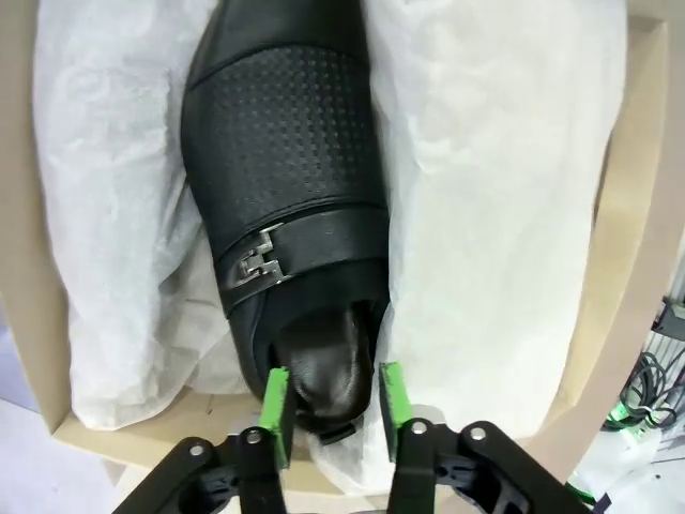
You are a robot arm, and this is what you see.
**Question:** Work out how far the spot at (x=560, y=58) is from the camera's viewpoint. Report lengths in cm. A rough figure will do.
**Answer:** Close to 16 cm.

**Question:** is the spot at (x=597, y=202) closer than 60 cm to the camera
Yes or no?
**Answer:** yes

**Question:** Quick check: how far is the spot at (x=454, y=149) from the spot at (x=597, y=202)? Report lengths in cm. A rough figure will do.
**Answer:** Around 21 cm, point to point.

